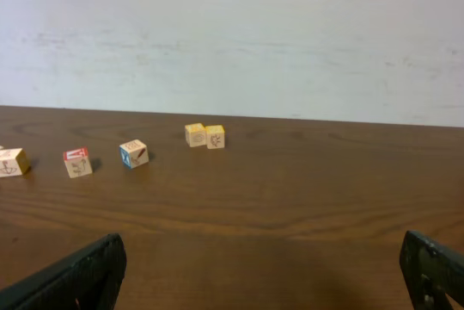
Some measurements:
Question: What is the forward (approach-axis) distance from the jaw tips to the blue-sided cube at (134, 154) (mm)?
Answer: about 301 mm

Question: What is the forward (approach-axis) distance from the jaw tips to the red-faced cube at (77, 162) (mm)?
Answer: about 275 mm

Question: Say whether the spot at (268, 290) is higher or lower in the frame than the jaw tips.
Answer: lower

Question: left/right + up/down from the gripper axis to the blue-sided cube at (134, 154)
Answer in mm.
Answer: left 184 mm / down 101 mm

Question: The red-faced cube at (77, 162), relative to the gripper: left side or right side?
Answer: left

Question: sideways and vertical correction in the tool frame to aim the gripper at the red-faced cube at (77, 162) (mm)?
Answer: left 254 mm / down 101 mm

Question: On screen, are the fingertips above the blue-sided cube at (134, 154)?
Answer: no

